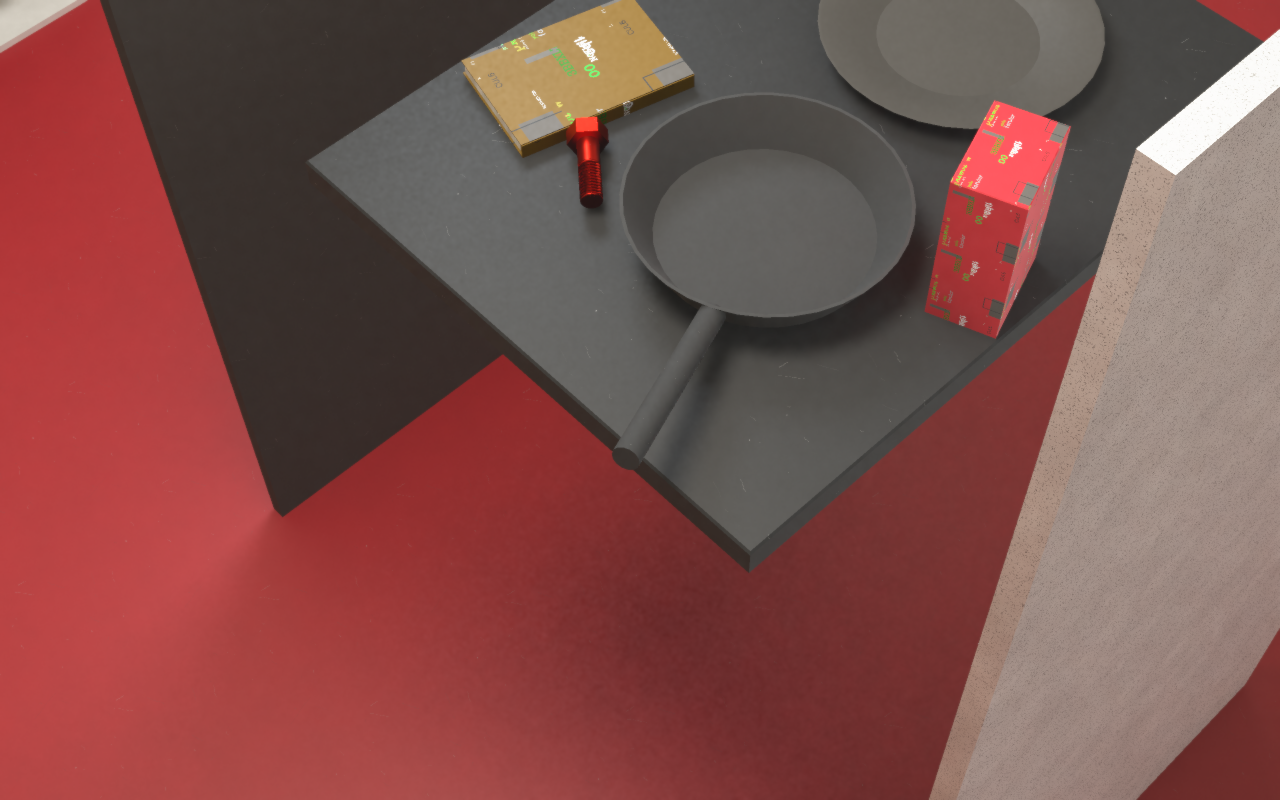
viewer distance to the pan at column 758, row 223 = 1.49 m
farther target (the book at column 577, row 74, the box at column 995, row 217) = The book
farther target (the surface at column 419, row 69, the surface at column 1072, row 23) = The surface at column 419, row 69
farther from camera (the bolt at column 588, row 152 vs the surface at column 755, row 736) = The surface at column 755, row 736
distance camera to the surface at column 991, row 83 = 1.58 m
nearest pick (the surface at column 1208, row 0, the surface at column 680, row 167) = The surface at column 680, row 167
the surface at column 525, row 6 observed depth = 2.11 m
